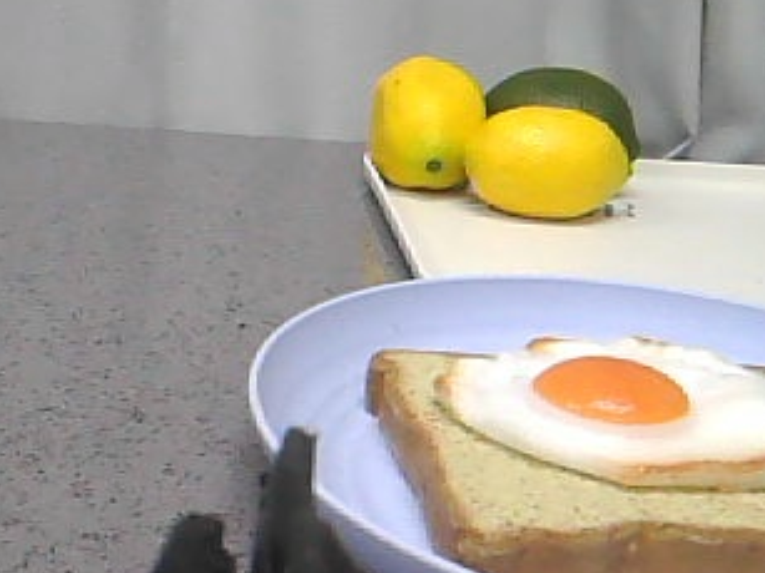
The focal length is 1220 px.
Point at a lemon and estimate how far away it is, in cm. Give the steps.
Location: (427, 108)
Opposite edges: (415, 189), (437, 58)
Apparent size = sqrt((437 - 415)^2 + (189 - 58)^2) = 133 px
Actual size ≈ 7.3 cm
Distance = focal length * actual size / apparent size = 1220 * 7.3 / 133 = 67.0 cm
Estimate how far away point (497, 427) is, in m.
0.319
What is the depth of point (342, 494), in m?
0.329
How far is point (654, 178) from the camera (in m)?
0.722
